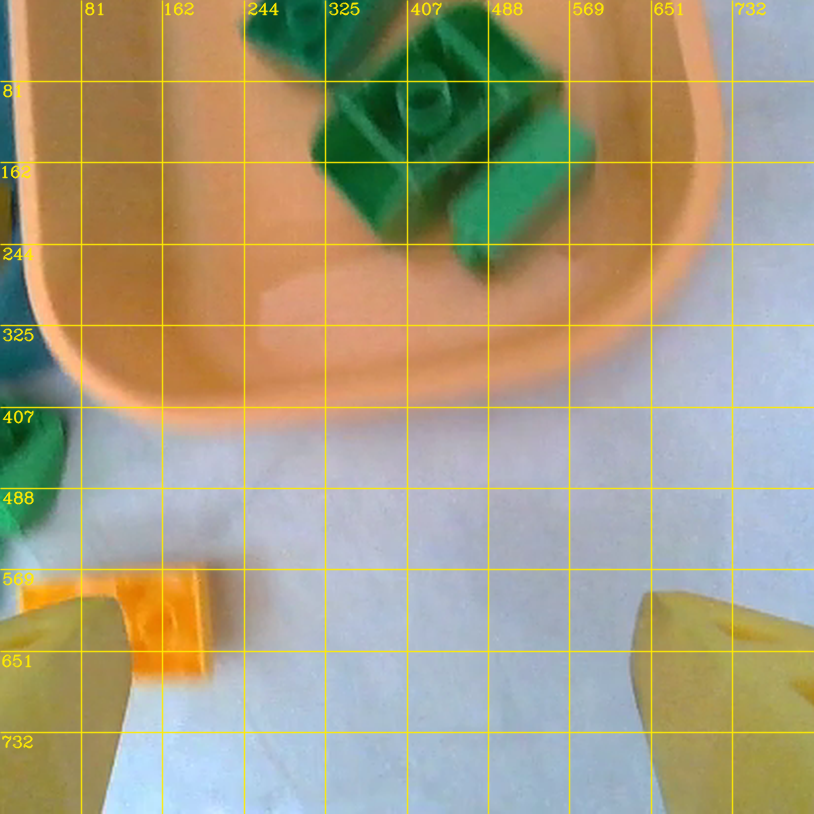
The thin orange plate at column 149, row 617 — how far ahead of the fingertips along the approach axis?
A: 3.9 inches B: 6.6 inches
A: 3.9 inches
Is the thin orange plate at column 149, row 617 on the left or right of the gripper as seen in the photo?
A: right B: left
B: left
